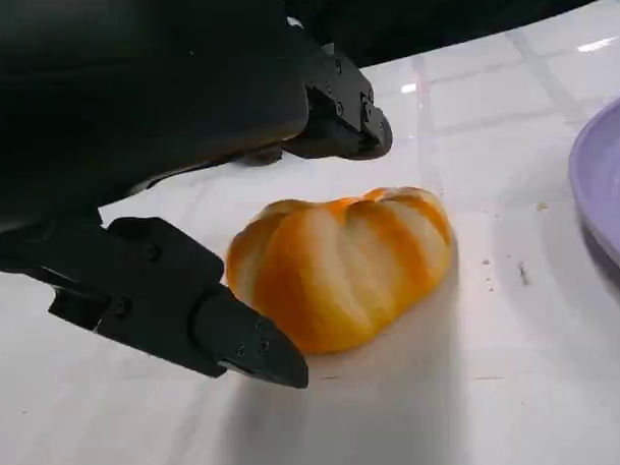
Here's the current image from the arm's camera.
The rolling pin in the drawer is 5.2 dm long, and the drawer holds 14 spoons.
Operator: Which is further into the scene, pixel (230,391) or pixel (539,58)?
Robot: pixel (539,58)
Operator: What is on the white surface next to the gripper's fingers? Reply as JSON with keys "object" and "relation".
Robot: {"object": "bread roll", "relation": "on the white surface, next to the gripper's fingers"}
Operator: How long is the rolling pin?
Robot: The rolling pin is 5.2 dm long.
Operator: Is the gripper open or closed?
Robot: The gripper is open.
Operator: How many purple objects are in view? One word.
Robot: One
